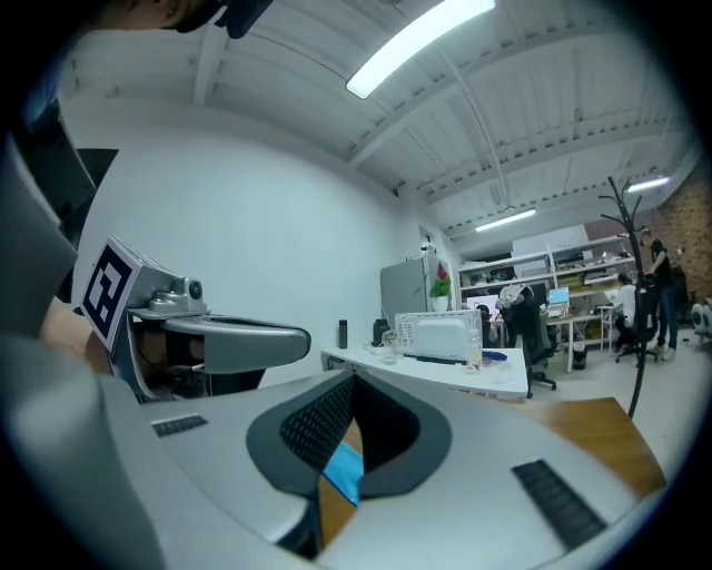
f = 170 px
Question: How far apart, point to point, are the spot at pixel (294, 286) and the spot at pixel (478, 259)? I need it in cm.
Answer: approx. 490.7 cm

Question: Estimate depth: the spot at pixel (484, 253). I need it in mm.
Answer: approx. 3674 mm

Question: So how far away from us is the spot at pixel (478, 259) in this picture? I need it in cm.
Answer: approx. 405.6 cm

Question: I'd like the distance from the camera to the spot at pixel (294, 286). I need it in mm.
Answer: approx. 1143 mm

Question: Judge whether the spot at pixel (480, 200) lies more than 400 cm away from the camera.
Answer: no

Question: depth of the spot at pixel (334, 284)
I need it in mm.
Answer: approx. 1357 mm

